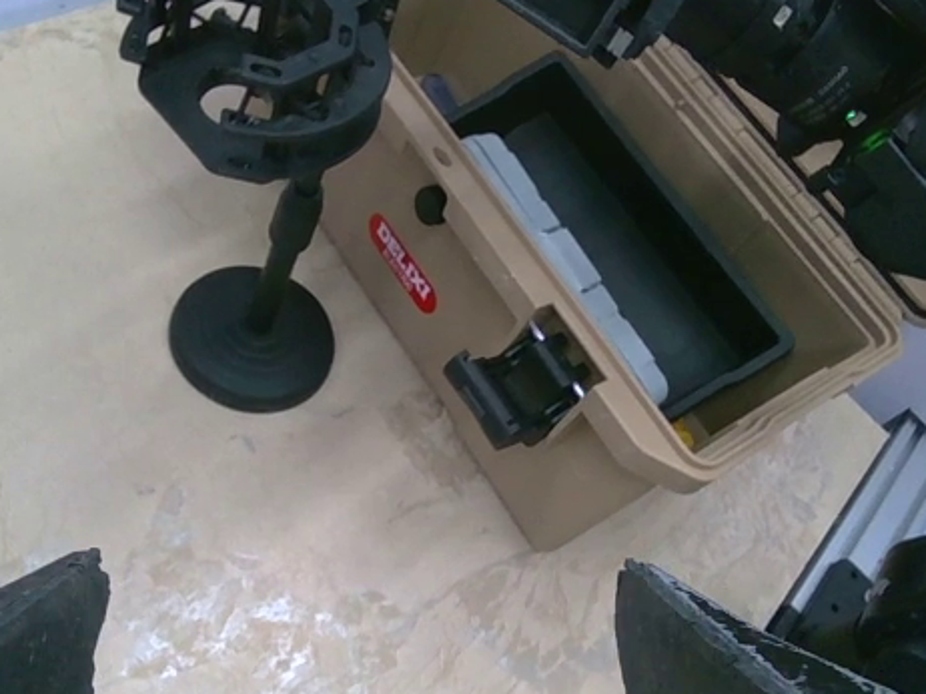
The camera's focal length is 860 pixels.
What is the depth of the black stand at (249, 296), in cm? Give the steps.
True span ~ 8.6 cm
Opposite edges: (179, 302), (307, 292)
Span in the image = sqrt((307 - 179)**2 + (302 - 292)**2) = 128 px
Depth = focal length * true span / span in the image = 860 * 8.6 / 128 = 57.8 cm
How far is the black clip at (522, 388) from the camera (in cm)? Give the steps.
True span ~ 5.2 cm
Opposite edges: (503, 351), (547, 434)
Span in the image = sqrt((547 - 503)**2 + (434 - 351)**2) = 94 px
Depth = focal length * true span / span in the image = 860 * 5.2 / 94 = 47.6 cm
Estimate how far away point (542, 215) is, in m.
0.51
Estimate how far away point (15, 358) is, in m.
0.52
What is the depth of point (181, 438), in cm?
53.2
